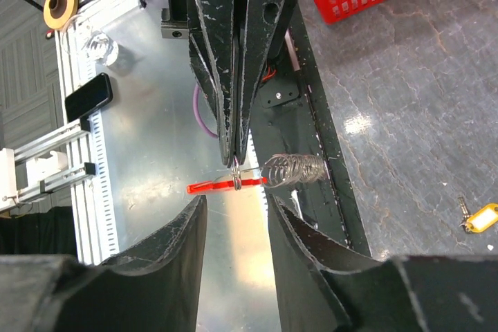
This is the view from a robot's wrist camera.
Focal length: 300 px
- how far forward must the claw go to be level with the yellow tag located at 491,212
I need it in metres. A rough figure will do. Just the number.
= 0.12
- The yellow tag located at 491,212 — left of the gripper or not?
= Nope.
